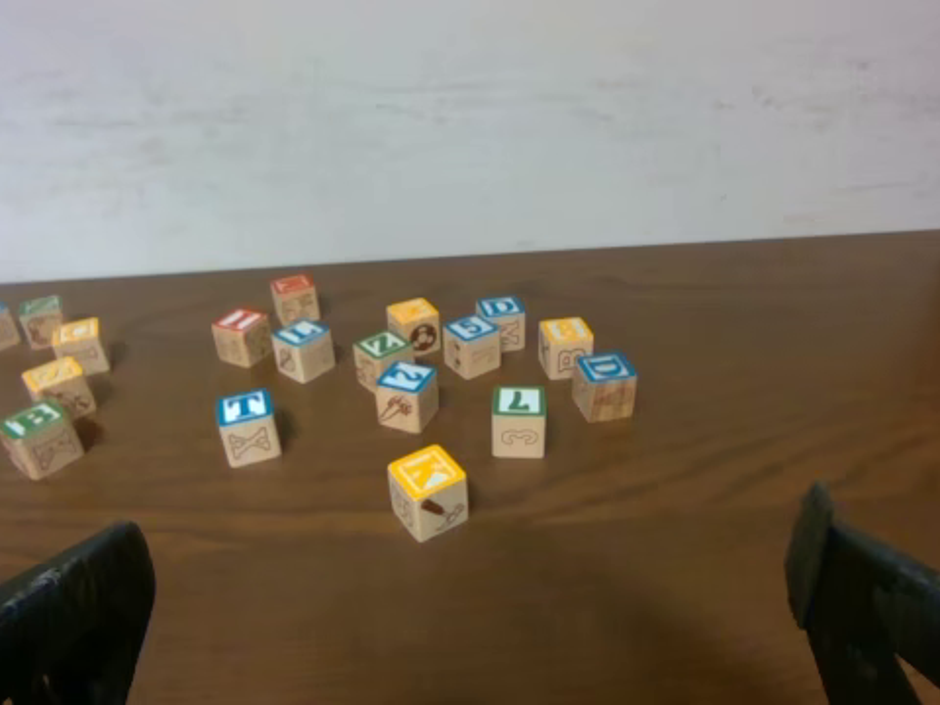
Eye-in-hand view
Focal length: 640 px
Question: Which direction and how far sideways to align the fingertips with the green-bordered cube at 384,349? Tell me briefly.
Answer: Maybe 54mm left.

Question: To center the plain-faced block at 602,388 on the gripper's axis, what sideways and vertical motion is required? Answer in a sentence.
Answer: It's 80mm right and 107mm down.

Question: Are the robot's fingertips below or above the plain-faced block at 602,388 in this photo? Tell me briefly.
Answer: The robot's fingertips appear below the plain-faced block at 602,388 in the photo.

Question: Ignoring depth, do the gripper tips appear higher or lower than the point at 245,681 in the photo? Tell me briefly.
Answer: The gripper tips are higher in the photo.

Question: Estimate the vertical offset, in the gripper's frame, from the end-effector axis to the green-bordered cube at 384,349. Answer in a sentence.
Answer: You'd move 101mm down.

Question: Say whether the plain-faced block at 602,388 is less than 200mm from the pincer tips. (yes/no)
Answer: No

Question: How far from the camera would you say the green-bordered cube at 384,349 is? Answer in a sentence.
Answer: That's 416mm.

